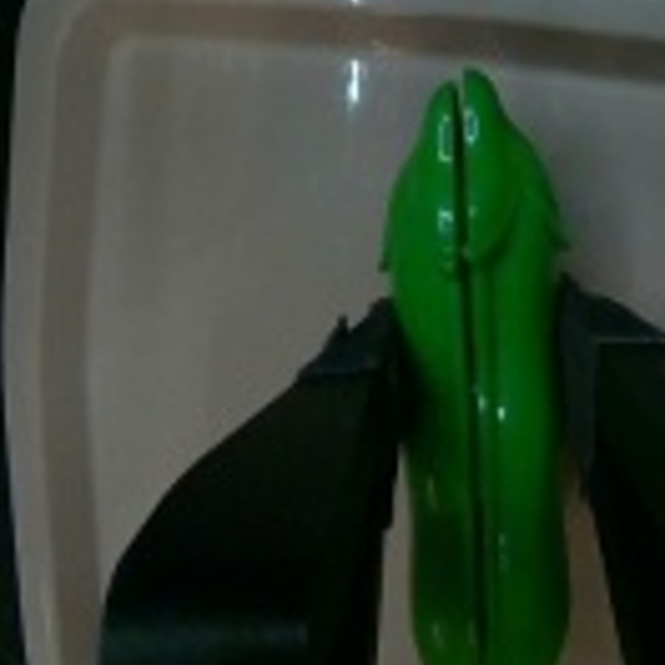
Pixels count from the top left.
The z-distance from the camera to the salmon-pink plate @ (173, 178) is 19.7 centimetres.
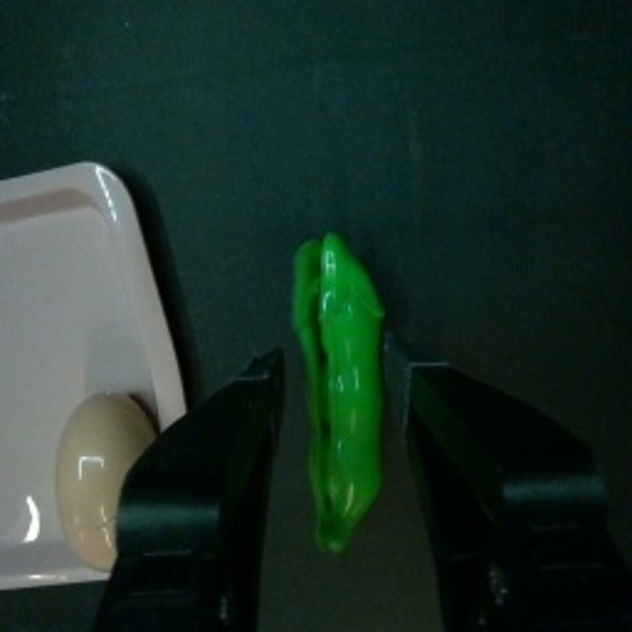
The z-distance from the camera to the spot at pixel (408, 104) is 14.5 centimetres.
